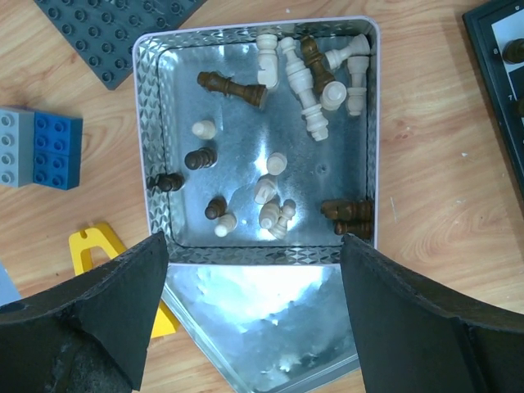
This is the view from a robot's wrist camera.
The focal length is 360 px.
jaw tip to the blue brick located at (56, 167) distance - 24.0 centimetres
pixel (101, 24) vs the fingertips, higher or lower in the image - Higher
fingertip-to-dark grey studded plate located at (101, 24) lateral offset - Left 12.5 centimetres
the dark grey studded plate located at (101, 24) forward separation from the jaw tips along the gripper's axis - 21.0 centimetres
